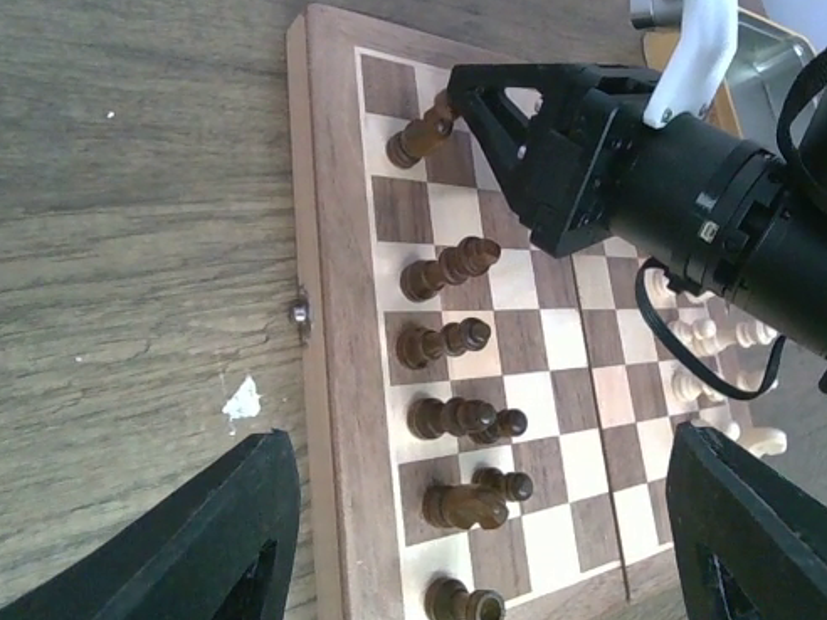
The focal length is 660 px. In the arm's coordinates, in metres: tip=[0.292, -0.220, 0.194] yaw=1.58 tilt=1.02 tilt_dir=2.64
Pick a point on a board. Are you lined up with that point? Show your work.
Board: pixel (572, 357)
Where the gripper would land, going straight down: (161, 493)
Offset right in the image ≈ 0.180 m
Offset up in the image ≈ 0.066 m
Image right, in the arm's axes = (cos(yaw), sin(yaw)) = (cos(1.58), sin(1.58)) = (-0.009, 1.000)
Image up, in the arm's axes = (-sin(yaw), cos(yaw)) = (-1.000, -0.009)
Move = offset right × image right + offset up × image up = 0.180 × (-0.009, 1.000) + 0.066 × (-1.000, -0.009) = (-0.068, 0.179) m
New position = tip + move = (0.292, -0.220) + (-0.068, 0.179) = (0.224, -0.041) m
Length of the move = √((-0.068)² + 0.179²) = 0.191 m
Lined up (within 0.02 m)? 0.191 ≥ 0.02, so no
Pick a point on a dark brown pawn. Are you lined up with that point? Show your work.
Dark brown pawn: pixel (446, 593)
Where the gripper would land, going straight down: (161, 493)
Offset right in the image ≈ 0.100 m
Offset up in the image ≈ -0.035 m
Image right, in the arm's axes = (cos(yaw), sin(yaw)) = (cos(1.58), sin(1.58)) = (-0.009, 1.000)
Image up, in the arm's axes = (-sin(yaw), cos(yaw)) = (-1.000, -0.009)
Move = offset right × image right + offset up × image up = 0.100 × (-0.009, 1.000) + (-0.035) × (-1.000, -0.009) = (0.034, 0.100) m
New position = tip + move = (0.292, -0.220) + (0.034, 0.100) = (0.326, -0.120) m
Length of the move = √(0.034² + 0.100²) = 0.106 m
Lined up (within 0.02 m)? 0.106 ≥ 0.02, so no
